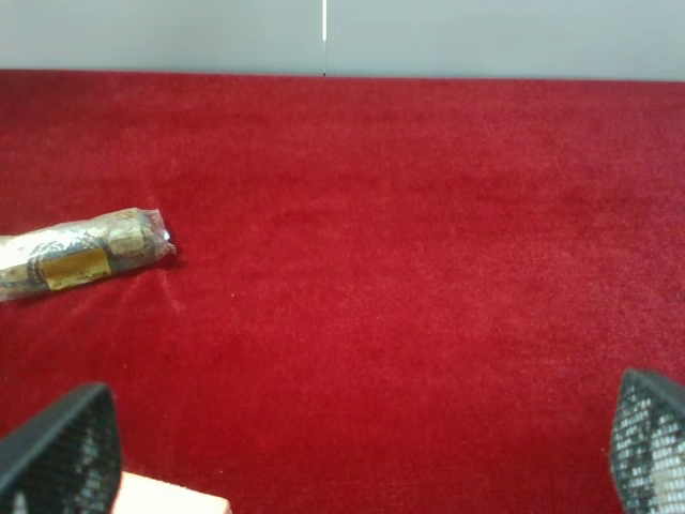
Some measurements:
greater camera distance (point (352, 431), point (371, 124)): Point (371, 124).
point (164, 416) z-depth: 40 cm.
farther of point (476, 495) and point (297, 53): Point (297, 53).
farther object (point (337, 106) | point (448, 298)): Point (337, 106).
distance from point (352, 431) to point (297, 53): 41 cm.
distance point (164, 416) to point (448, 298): 21 cm.
